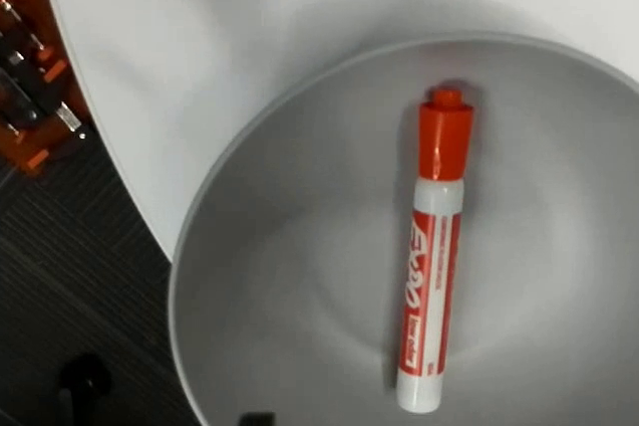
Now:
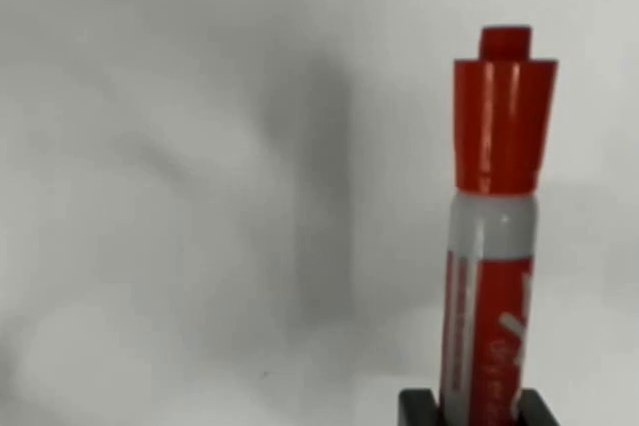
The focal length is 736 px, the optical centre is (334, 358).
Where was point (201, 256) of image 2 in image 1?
out of view
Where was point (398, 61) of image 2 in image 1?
out of view
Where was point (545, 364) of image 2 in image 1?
out of view
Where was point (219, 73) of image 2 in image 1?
out of view
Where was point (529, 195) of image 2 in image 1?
moved
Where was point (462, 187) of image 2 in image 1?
moved
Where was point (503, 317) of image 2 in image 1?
moved
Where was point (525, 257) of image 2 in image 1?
moved
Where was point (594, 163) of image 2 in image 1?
out of view
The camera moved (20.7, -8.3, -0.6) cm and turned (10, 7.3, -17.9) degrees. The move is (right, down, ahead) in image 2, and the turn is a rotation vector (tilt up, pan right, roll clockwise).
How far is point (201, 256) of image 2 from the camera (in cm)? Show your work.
In image 1: out of view, so can't triangulate
Depth by eye ≈ 24.4 cm
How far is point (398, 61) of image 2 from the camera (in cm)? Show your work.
In image 1: out of view, so can't triangulate
Depth by eye ≈ 22.3 cm
